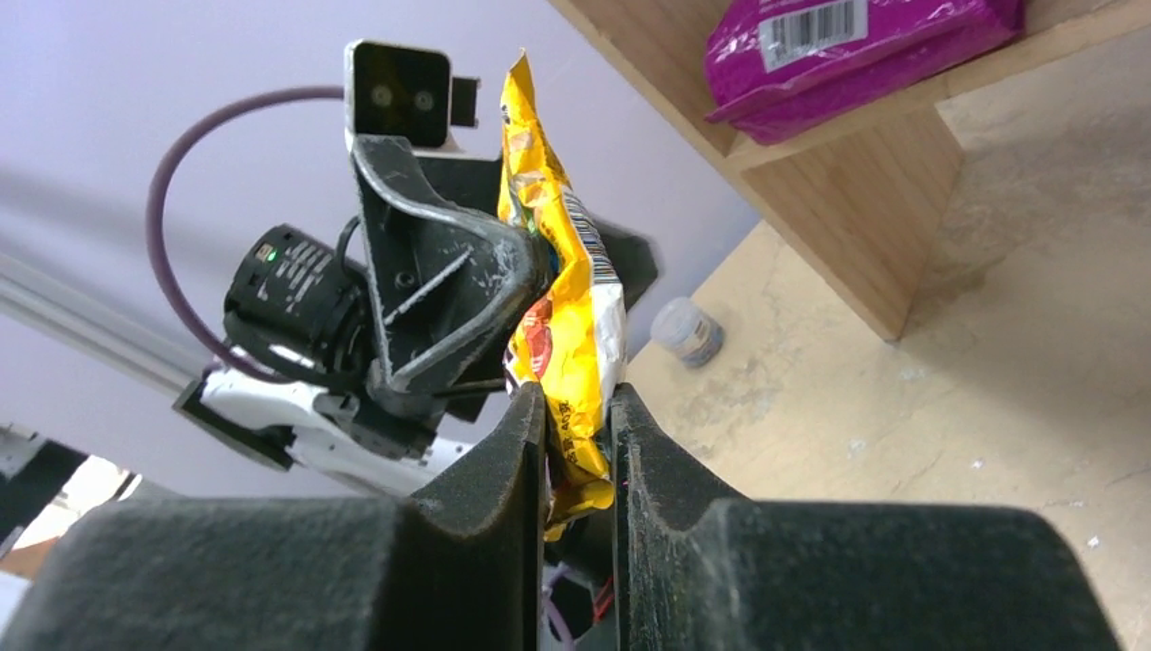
Would a ruler show the small jar as wider than 1 inch? True or false? true
